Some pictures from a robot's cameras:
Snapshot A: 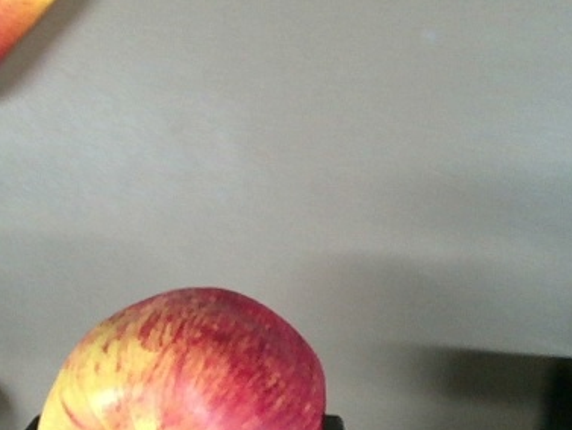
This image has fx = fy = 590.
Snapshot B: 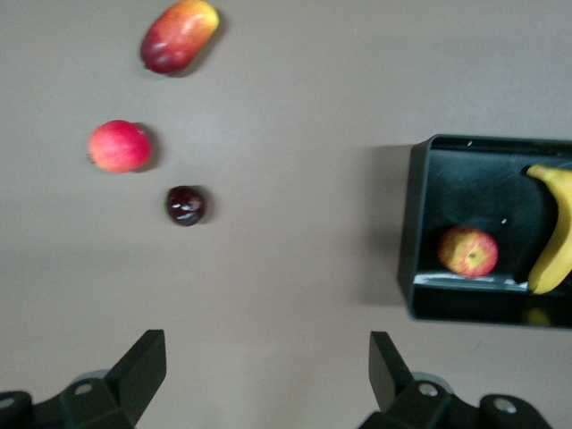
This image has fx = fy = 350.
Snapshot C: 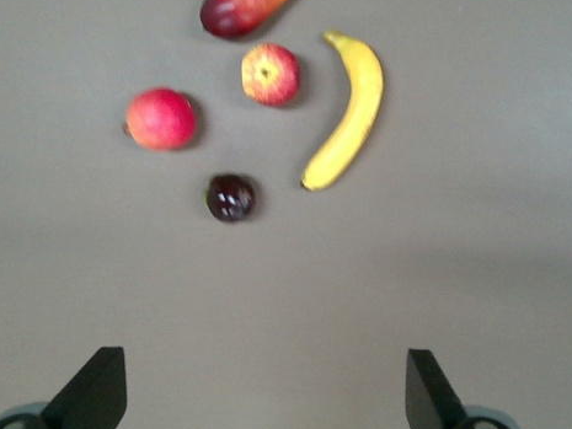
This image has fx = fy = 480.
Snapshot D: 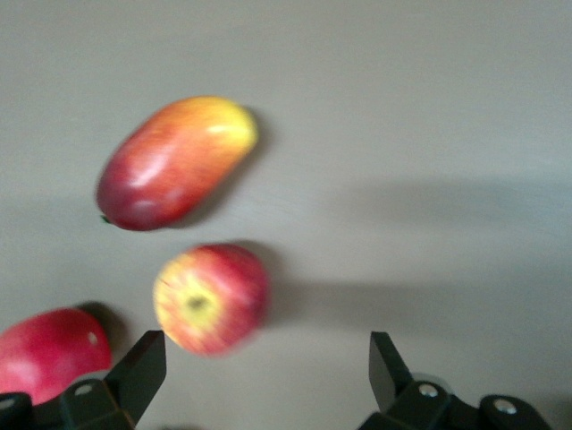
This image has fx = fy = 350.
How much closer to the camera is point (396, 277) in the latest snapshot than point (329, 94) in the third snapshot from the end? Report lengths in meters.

0.258

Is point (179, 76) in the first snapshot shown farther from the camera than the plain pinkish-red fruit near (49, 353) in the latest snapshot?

yes

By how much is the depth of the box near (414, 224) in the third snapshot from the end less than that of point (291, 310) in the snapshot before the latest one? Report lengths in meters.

0.177

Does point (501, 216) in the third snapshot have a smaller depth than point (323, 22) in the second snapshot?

no

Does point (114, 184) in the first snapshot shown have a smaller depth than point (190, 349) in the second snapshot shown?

yes

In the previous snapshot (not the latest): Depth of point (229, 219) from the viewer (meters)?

0.578

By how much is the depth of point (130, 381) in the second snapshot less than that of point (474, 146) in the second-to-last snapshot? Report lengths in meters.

0.448

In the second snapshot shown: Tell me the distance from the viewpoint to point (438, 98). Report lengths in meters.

0.500

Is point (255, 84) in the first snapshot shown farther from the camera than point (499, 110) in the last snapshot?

yes

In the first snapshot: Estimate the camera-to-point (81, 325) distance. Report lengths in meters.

0.337

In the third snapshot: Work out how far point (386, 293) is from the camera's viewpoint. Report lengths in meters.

0.611

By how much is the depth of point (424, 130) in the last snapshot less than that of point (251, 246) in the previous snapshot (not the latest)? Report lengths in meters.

0.383

